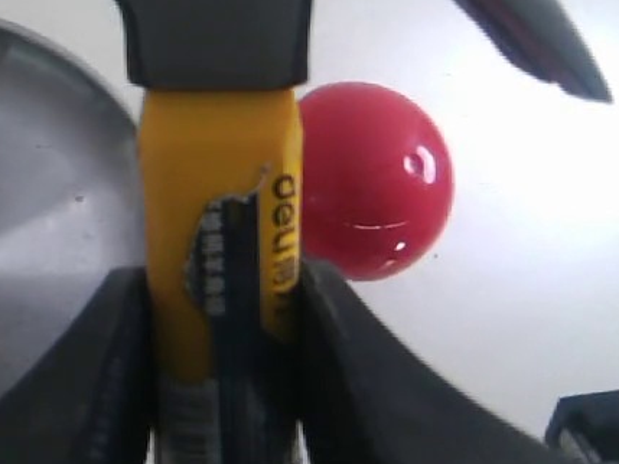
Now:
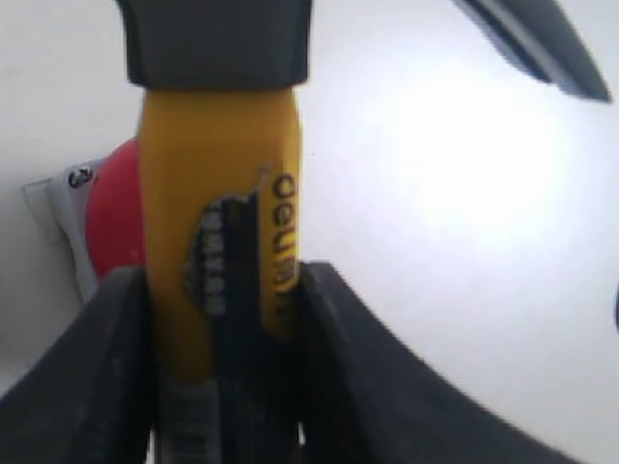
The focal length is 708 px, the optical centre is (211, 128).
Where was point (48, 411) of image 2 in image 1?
on the gripper
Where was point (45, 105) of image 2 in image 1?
hidden
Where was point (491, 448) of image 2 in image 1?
on the gripper
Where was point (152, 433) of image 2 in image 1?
on the gripper
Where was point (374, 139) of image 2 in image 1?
[518, 101]
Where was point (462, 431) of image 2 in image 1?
on the gripper
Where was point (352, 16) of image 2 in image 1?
out of view
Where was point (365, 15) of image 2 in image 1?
out of view
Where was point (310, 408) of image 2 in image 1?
on the gripper
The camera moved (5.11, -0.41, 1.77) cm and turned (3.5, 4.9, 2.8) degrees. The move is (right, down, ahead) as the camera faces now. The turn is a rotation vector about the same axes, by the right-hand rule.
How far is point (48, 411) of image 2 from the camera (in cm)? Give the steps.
Same point in image 1: it moves with the camera, so can't triangulate
Depth ≈ 7.5 cm
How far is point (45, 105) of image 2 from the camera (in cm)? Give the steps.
Same point in image 1: hidden, so can't triangulate
Depth ≈ 34.1 cm
